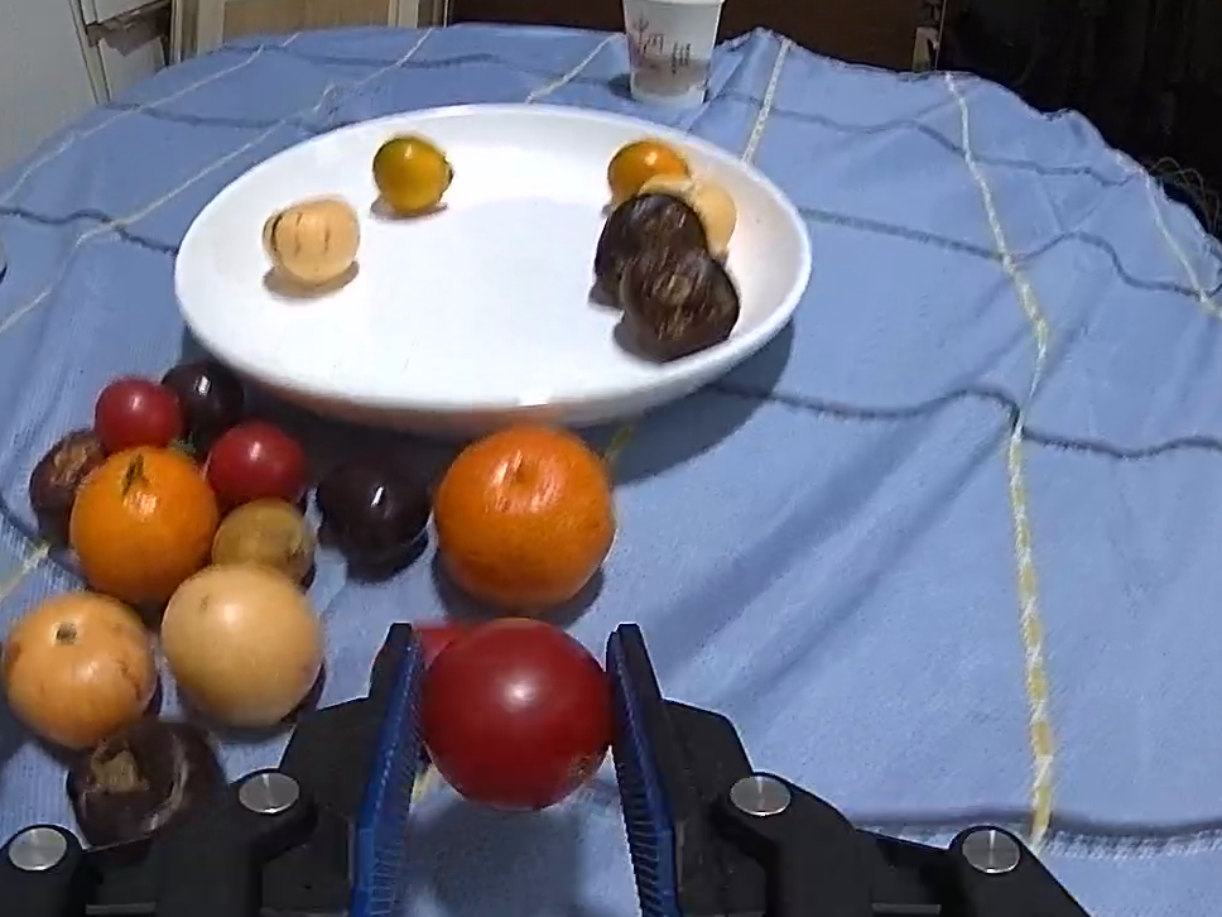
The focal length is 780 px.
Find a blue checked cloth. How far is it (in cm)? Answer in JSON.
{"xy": [1028, 539], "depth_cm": 21.8}
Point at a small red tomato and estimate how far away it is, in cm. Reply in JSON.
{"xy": [136, 414], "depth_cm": 22.1}
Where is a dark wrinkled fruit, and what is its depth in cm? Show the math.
Position in the image: (649, 220)
Opposite edges: (595, 267), (691, 208)
Span in the image = sqrt((691 - 595)^2 + (267 - 208)^2) = 113 px
True span ≈ 4.4 cm
Depth = focal length * true span / span in the image = 780 * 4.4 / 113 = 30.4 cm
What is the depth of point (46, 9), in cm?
113.9
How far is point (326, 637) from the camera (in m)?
0.206
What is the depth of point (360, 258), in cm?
33.6
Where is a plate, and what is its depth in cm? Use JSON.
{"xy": [466, 323], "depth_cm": 29.8}
